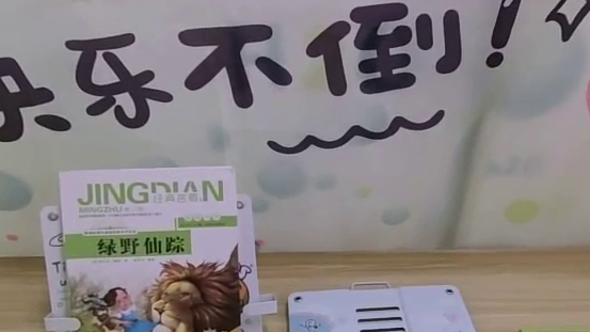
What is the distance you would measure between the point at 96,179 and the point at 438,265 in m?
0.44

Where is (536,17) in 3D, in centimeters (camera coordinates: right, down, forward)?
(25.0, -16.8, 51.8)

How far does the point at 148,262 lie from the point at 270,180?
0.589 ft

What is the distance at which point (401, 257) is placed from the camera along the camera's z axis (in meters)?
0.69

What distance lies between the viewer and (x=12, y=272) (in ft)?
2.22

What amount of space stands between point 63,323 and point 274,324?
21.8 cm

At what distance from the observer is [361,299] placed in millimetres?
601

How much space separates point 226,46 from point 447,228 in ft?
1.29

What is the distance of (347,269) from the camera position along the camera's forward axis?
26.09 inches

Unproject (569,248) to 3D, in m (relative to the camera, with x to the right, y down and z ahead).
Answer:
(0.400, 0.133, 0.711)

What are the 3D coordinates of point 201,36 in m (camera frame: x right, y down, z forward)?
(-0.092, -0.142, 0.521)

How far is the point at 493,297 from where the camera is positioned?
606 mm

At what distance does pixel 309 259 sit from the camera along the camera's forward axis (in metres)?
0.68

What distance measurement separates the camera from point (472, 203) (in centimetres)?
66.9

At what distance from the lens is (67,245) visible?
0.51 metres

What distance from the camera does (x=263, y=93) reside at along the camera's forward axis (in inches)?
22.00
